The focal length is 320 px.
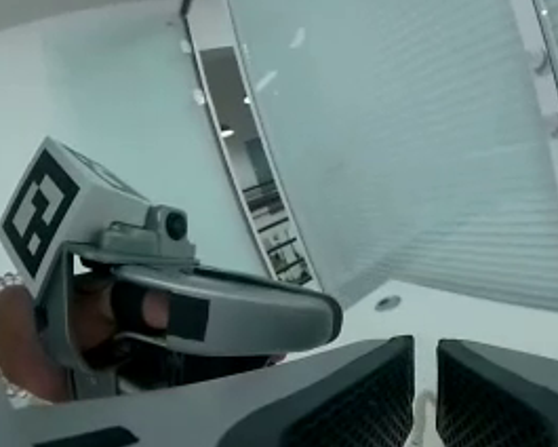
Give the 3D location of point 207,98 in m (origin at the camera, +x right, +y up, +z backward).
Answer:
(-0.488, 0.766, -2.052)

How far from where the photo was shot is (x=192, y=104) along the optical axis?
6.713ft

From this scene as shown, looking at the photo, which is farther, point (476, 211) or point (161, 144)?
point (161, 144)

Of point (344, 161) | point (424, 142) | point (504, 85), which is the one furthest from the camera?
point (344, 161)

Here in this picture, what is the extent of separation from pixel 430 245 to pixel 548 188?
328 mm

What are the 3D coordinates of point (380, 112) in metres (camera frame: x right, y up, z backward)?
(0.208, 0.242, -0.647)

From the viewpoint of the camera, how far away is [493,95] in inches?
15.39

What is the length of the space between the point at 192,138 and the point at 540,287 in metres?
2.01

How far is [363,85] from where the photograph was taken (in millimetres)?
661

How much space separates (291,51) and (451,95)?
562mm

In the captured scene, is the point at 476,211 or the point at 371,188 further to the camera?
the point at 371,188

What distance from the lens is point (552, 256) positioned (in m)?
0.40

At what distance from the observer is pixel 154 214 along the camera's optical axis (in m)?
0.21

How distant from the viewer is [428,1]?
42.4 centimetres

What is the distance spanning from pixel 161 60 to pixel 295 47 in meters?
1.47

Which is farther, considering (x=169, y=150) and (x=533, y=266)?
(x=169, y=150)

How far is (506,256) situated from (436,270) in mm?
204

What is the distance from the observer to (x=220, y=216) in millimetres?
2120

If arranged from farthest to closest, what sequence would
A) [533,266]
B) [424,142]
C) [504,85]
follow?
[424,142] > [533,266] > [504,85]

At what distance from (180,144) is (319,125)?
1.38m

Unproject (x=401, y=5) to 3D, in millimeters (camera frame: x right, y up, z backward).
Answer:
(195, 407, -480)

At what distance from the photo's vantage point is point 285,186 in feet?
4.07

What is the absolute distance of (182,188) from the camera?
6.747 feet
